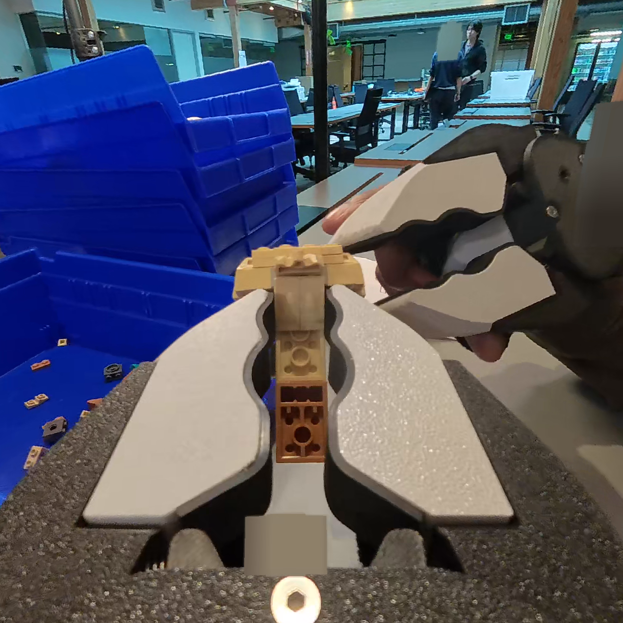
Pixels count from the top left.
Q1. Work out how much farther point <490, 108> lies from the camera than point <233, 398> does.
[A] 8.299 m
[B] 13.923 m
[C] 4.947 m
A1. [C]

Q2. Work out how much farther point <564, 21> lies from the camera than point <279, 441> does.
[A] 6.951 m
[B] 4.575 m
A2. [B]

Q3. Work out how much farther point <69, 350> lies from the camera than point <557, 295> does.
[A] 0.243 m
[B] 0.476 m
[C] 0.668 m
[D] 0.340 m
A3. [A]

